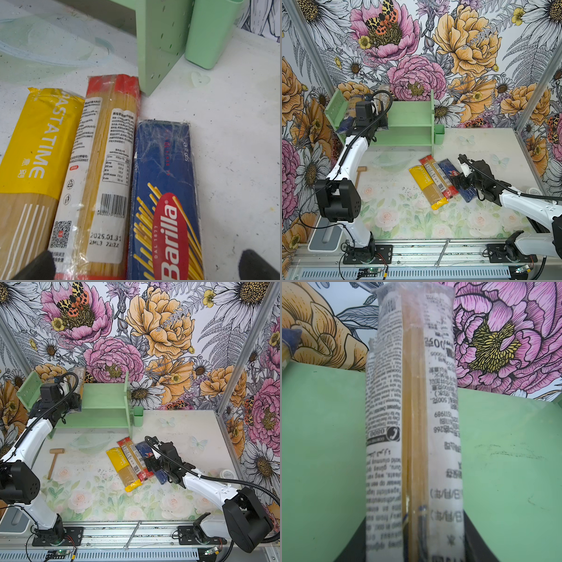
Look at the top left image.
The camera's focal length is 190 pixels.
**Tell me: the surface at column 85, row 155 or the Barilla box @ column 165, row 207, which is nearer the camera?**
Barilla box @ column 165, row 207

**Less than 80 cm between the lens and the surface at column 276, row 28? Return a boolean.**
true

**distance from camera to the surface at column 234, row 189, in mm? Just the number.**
229

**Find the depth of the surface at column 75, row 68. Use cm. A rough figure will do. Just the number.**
34

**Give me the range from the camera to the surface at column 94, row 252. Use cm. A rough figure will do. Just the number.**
17

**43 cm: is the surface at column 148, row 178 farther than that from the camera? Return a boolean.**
false

